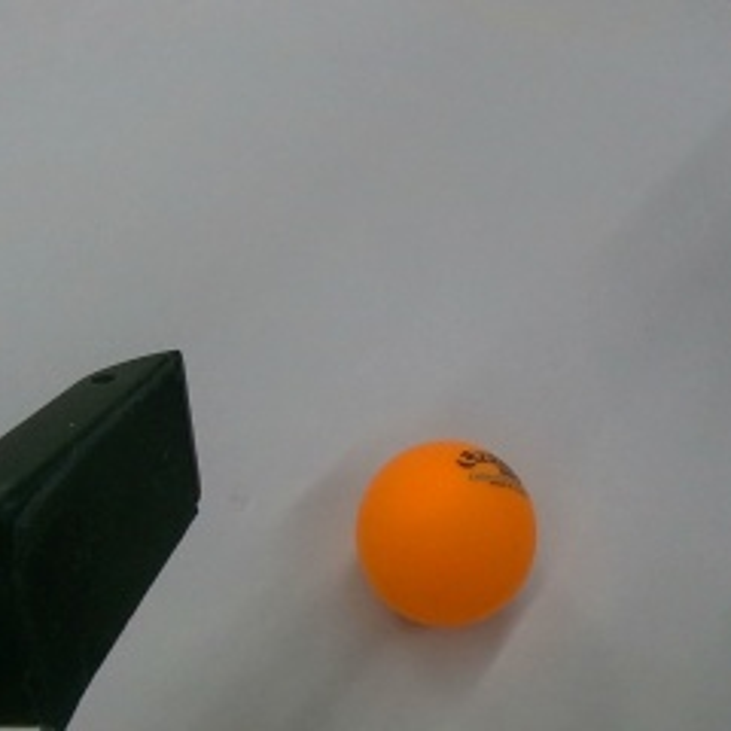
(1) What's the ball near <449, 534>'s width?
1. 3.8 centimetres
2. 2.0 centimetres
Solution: 1
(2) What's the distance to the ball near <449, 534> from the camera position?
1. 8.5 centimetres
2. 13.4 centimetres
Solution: 2
